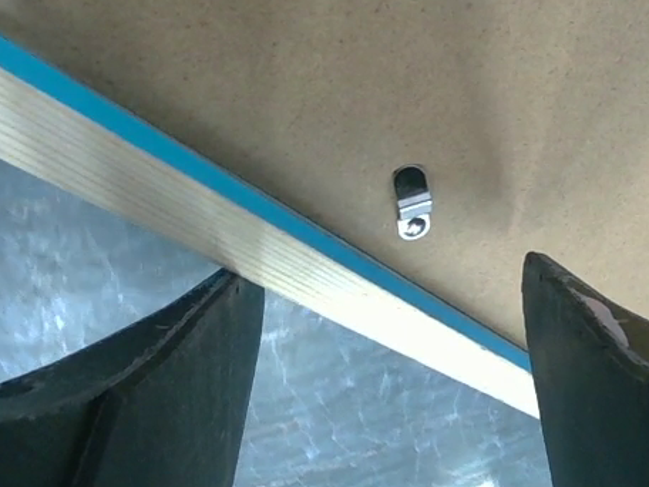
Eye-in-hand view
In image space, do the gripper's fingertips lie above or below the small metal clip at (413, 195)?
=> below
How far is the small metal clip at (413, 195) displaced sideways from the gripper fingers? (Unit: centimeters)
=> 0.5 cm to the right
